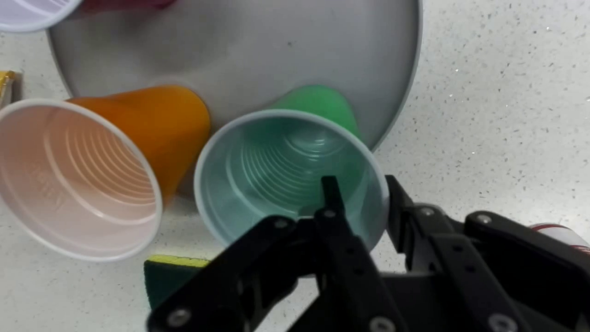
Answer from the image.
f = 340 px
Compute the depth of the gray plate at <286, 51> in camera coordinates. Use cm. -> about 24.6 cm
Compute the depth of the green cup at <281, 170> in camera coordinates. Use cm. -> about 21.8 cm
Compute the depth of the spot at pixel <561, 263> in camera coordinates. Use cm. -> about 9.6 cm
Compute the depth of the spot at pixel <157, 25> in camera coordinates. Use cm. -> about 24.9 cm
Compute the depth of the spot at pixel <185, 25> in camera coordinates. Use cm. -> about 24.7 cm
